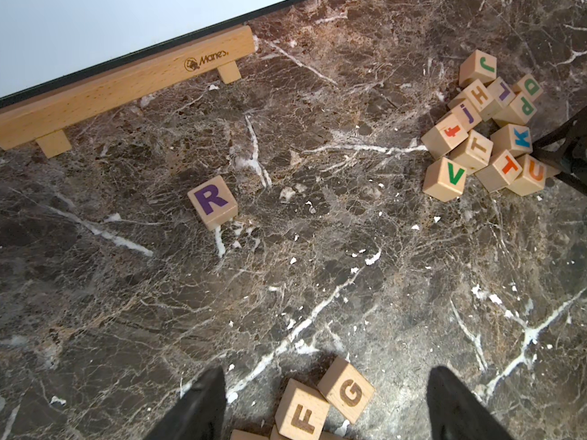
Estimate the straight-line distance from the gripper tips to the whiteboard @ [12, 18]. In mm, please. No need to be exact. Return JSON.
Answer: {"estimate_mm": 257}
what depth is the wooden stand @ [36, 120] at
In mm, please. No need to be exact. Return JSON.
Answer: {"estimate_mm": 199}
What lateral correction lines the TCP up with the wooden stand @ [36, 120] (mm)? No need to be exact. Return JSON. Count left as positive.
Answer: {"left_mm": 189}
How far should I advance the hand so its fingertips are level with the light-wood letter block @ [304, 409] (mm)? No need to be exact. Return JSON.
Answer: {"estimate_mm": 74}
Please report the up or down distance, in the wrist camera image, between the gripper's pointing line and the light-wood letter block @ [304, 409]. In mm, please. No need to be exact. Return JSON. Use signs: + is up.
Answer: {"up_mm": -135}
What is the lateral distance, with direction, from the gripper tips to the light-wood letter block @ [304, 409] (mm)? No need to be exact. Return JSON. Positive means left.
Answer: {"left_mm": 13}
